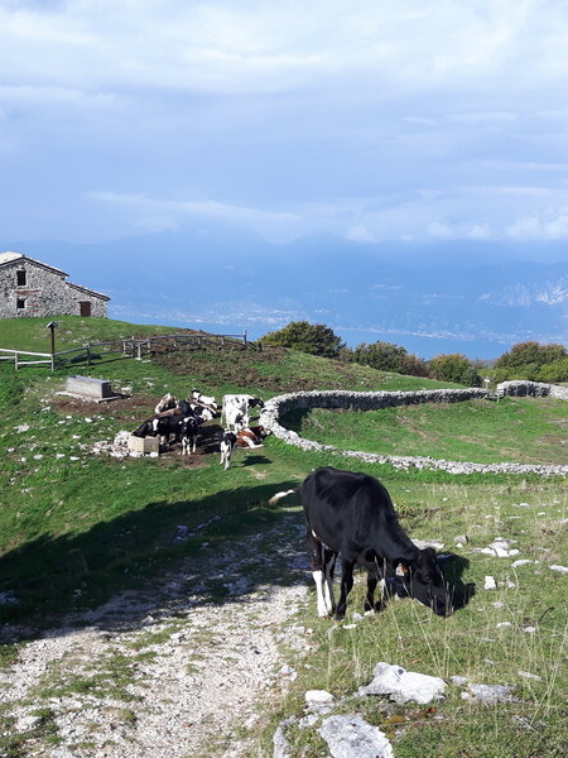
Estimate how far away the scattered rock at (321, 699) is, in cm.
825.0
